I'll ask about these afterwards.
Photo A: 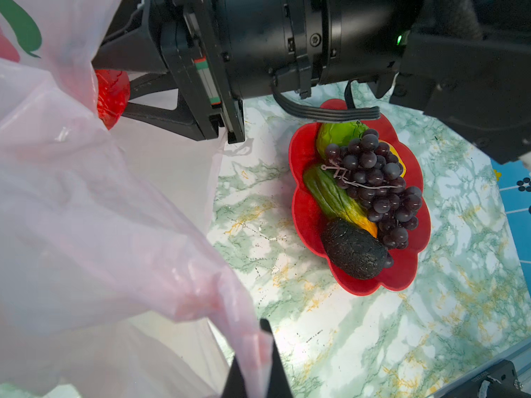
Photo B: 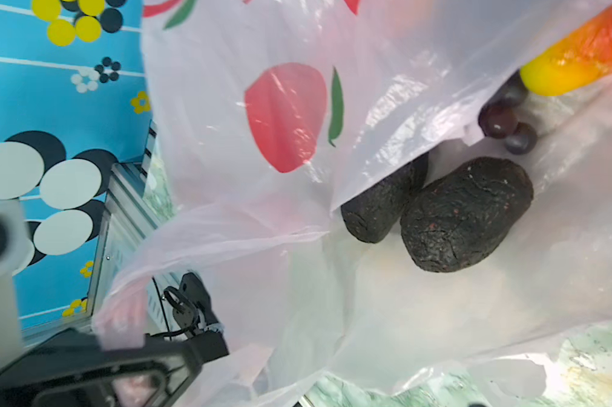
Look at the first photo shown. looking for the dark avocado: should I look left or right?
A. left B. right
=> B.
